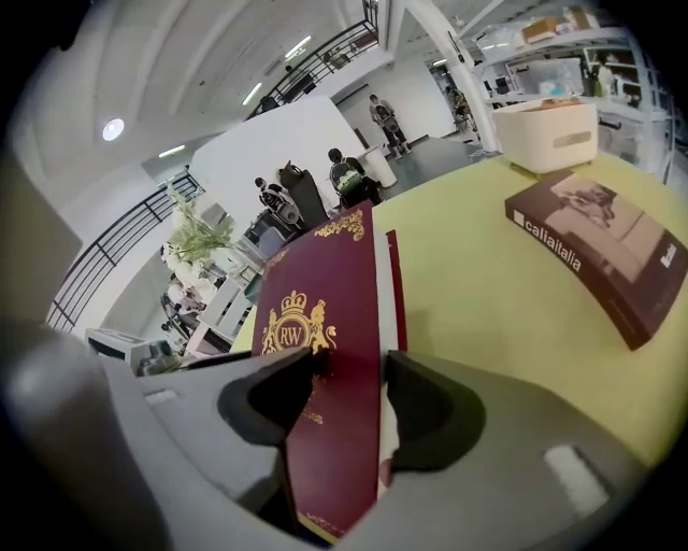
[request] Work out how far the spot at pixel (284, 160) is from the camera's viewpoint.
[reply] 276.8 cm.
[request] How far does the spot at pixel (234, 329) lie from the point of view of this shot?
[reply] 89.1 cm.
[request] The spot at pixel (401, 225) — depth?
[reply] 34.6 cm.
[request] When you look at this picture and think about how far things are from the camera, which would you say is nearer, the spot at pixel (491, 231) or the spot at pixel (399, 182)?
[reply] The spot at pixel (491, 231).
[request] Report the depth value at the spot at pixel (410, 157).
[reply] 334.6 cm.
